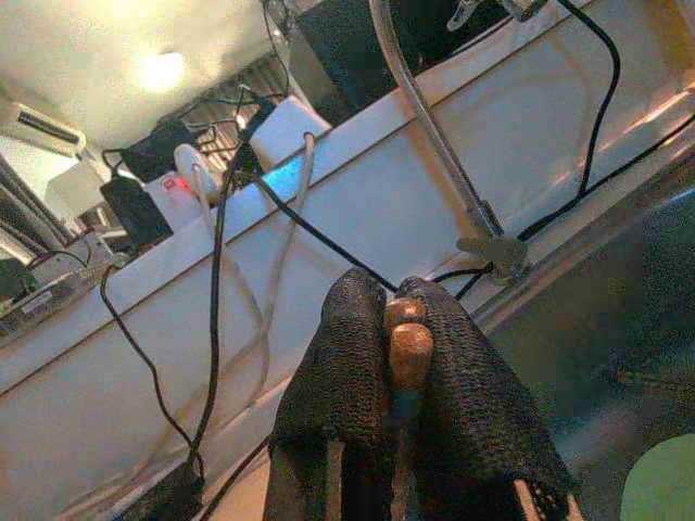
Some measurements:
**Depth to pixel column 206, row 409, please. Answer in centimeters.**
Roughly 40.2 cm.

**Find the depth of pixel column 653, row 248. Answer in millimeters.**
Pixel column 653, row 248 sits about 446 mm away.

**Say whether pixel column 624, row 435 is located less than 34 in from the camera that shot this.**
yes

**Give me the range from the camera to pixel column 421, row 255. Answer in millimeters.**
About 498 mm from the camera.

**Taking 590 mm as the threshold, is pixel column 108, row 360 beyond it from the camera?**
no

